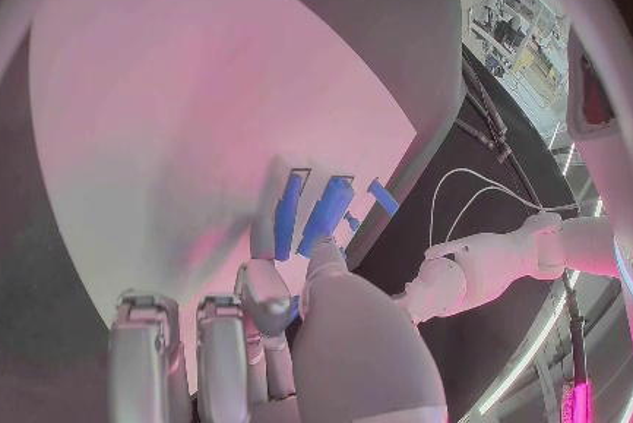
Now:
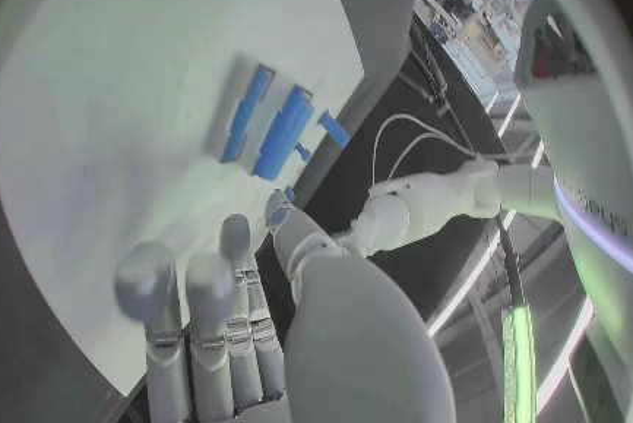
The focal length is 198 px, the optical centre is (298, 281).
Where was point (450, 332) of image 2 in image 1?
[513, 402]
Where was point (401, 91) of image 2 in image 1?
[460, 138]
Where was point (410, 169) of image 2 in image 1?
[468, 228]
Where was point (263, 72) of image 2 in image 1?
[298, 175]
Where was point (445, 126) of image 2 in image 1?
[506, 175]
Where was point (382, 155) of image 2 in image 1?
[439, 215]
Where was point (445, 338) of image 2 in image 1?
[507, 407]
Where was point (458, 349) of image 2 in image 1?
[519, 420]
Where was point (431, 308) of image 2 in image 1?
[491, 375]
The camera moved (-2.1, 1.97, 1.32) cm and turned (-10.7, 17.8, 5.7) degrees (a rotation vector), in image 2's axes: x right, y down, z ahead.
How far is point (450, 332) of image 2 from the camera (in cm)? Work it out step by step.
In image 1: (513, 402)
Lens distortion: too large to triangulate
Depth ≈ 254.3 cm
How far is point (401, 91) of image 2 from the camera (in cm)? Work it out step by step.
In image 1: (460, 138)
Lens distortion: too large to triangulate
Depth ≈ 51.4 cm
